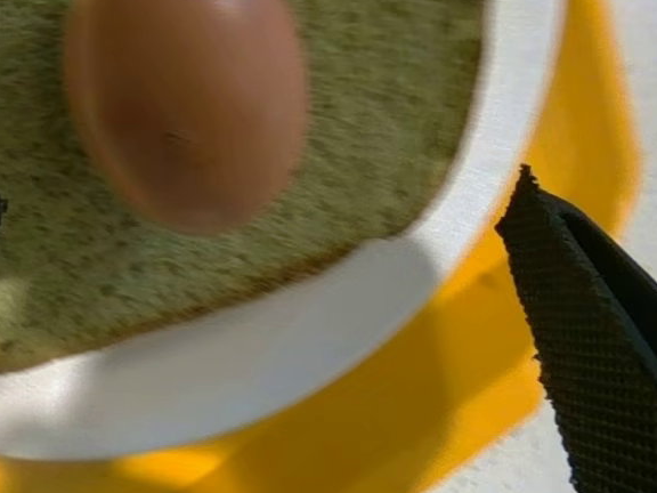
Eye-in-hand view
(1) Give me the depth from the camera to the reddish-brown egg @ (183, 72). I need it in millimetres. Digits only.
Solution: 120
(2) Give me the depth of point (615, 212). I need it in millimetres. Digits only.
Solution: 250
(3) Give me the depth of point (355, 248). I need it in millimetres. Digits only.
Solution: 194
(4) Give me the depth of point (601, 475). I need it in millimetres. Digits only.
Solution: 102
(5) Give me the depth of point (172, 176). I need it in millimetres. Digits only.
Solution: 129
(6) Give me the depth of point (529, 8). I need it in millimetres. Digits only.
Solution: 187
